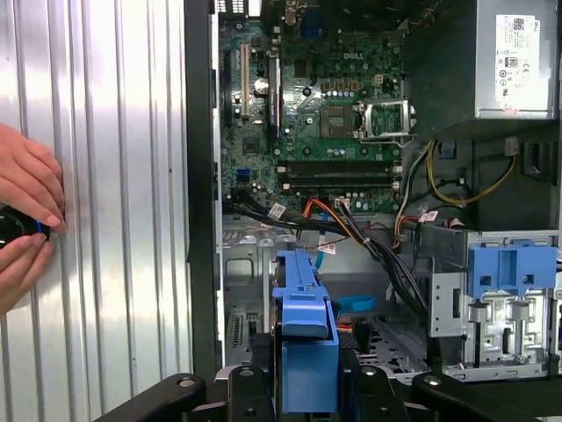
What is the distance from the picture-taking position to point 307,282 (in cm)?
16.6

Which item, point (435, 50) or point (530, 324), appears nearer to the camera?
point (530, 324)

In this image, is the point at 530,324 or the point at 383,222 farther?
the point at 383,222

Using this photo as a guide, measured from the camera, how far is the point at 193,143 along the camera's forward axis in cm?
28.1

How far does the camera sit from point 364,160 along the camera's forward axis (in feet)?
1.48

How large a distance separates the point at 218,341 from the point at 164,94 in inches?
12.42

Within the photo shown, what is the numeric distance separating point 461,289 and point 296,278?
0.726 ft

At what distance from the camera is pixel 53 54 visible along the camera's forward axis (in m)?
0.43

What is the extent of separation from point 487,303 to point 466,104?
0.19 meters

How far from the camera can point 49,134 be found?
1.429ft

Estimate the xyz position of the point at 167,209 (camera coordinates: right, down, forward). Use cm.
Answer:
(-14.5, -0.7, 45.3)

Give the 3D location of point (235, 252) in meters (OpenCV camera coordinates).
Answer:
(-0.057, 0.050, 0.461)

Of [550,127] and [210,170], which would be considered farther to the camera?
[550,127]

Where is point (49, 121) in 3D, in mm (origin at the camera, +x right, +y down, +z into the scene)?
(-289, -117, 435)

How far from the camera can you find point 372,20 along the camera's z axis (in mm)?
398

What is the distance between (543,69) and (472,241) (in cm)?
17.3

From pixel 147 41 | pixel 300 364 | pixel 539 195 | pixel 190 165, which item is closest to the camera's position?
pixel 300 364

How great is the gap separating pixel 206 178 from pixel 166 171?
190 millimetres

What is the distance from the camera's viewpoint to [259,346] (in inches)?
5.51

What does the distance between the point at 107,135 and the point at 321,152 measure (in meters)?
0.28

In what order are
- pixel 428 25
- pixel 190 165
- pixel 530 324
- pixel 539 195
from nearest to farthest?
pixel 190 165 < pixel 530 324 < pixel 539 195 < pixel 428 25

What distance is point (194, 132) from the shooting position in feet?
0.92

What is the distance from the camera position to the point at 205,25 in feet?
0.90
